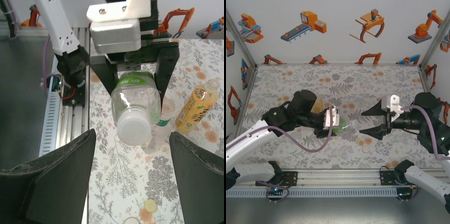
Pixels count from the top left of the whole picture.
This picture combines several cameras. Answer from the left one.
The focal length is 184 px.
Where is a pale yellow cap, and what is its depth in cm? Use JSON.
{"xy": [149, 204], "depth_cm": 45.8}
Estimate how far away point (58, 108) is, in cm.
57.9
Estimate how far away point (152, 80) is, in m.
0.24
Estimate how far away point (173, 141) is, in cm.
13.5
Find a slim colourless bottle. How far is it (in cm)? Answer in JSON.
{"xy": [166, 122], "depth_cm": 40.6}
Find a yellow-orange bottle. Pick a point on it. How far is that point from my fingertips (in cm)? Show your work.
Where the fingertips would meet: pixel (132, 134), depth ≈ 14.9 cm
Yellow-orange bottle: pixel (196, 108), depth ≈ 45.8 cm
Ahead = object depth - fingertip depth = 45.8 - 14.9 = 30.9 cm
Right of the fingertips ≈ 15.7 cm
Down from the fingertips ≈ -2.5 cm
Distance = √(ahead² + right² + down²) = √(30.9² + 15.7² + (-2.5)²) = 34.7 cm
